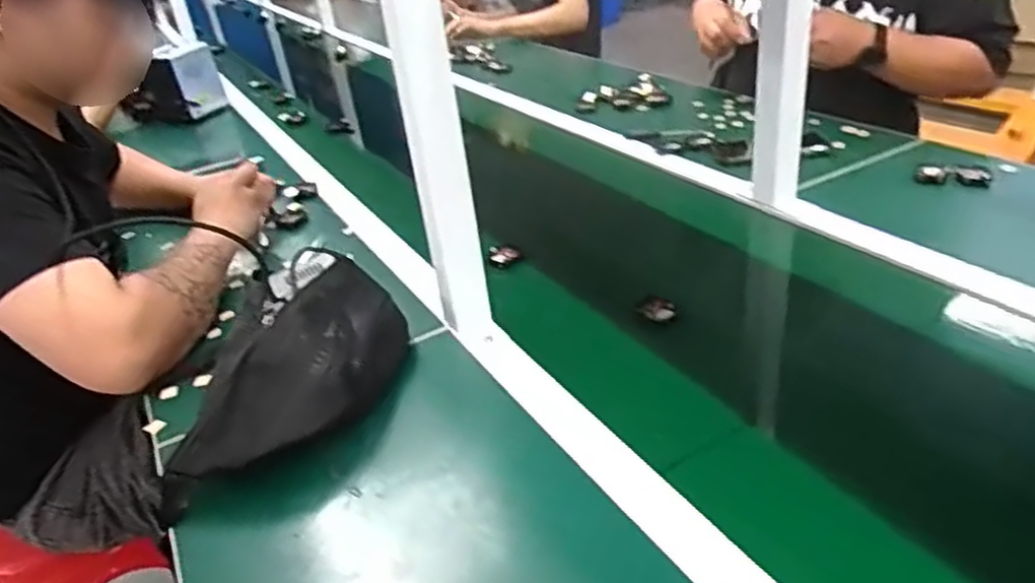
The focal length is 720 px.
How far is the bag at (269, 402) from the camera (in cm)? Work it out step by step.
Endpoints: (163, 478), (406, 318)
Real span ≈ 26.0 cm
Apparent span = √((406 − 163)² + (478 − 318)²) = 291 px
Distance from the camera = focal length × real span ÷ apparent span = 720 × 26.0 ÷ 291 = 64.3 cm
